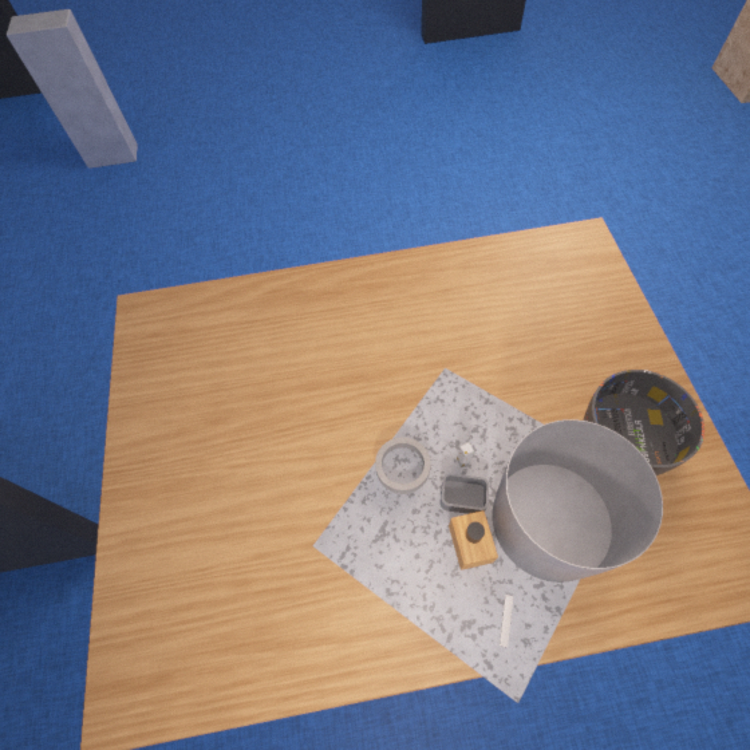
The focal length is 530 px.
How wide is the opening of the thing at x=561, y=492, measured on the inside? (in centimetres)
21.1

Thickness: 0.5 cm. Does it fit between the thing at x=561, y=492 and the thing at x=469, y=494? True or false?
true

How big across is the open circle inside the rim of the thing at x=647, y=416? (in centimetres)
17.4

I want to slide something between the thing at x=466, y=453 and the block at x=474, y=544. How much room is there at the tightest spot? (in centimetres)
9.5

